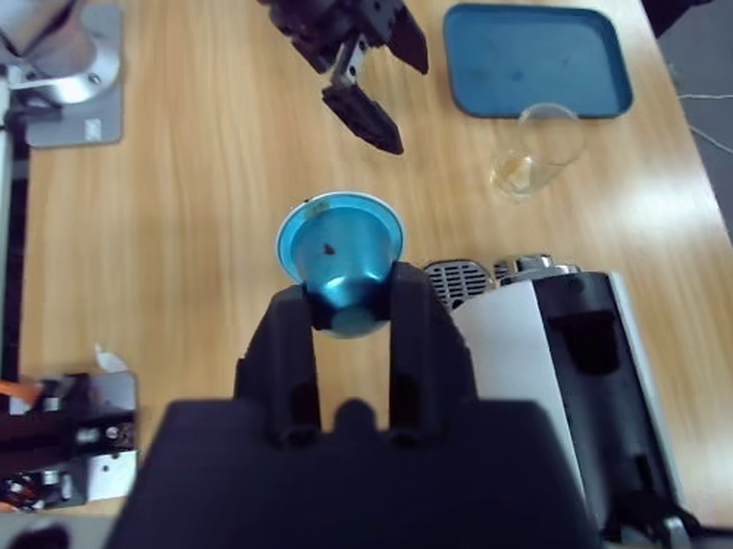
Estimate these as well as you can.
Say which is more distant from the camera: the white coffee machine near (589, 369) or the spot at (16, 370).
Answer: the spot at (16, 370)
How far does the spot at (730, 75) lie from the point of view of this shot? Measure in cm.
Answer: about 167.0cm
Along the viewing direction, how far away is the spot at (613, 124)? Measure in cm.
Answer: about 57.3cm
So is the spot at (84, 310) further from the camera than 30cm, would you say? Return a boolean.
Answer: true
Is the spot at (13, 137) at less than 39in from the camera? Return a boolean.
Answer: true
